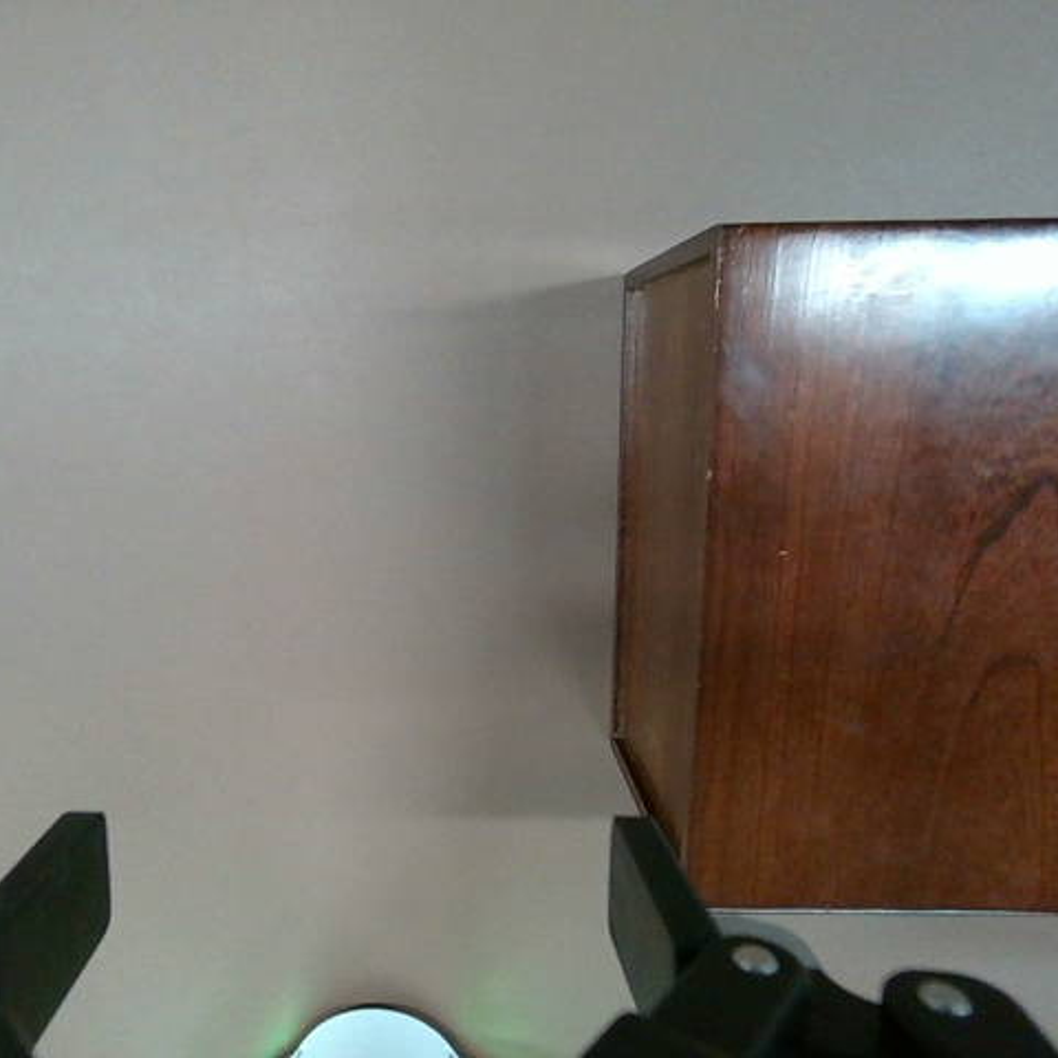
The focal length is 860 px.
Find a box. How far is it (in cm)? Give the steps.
Position in the image: (891, 554)
Edges: (860, 223), (860, 907)
Size in the image = 907 − 223 = 684 px
True size ≈ 33.7 cm
Distance = focal length × true size ÷ size in the image = 860 × 33.7 ÷ 684 = 42.4 cm
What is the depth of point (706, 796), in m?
0.43
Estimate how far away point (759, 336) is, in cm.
38.7
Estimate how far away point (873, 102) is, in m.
0.56
